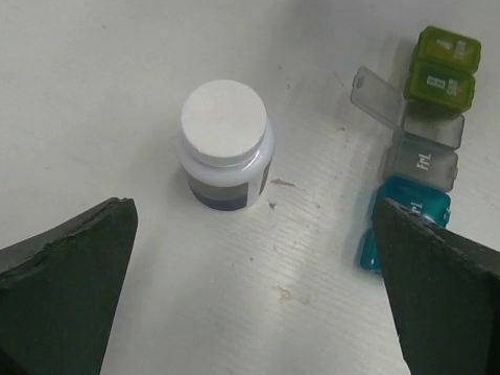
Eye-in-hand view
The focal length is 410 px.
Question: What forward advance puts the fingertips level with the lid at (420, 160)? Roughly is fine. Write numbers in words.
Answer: Three inches.

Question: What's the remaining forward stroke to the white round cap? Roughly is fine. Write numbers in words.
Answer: Two inches.

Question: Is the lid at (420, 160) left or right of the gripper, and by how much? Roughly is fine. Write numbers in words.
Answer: Four inches right.

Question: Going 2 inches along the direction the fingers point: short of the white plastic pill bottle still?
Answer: No.

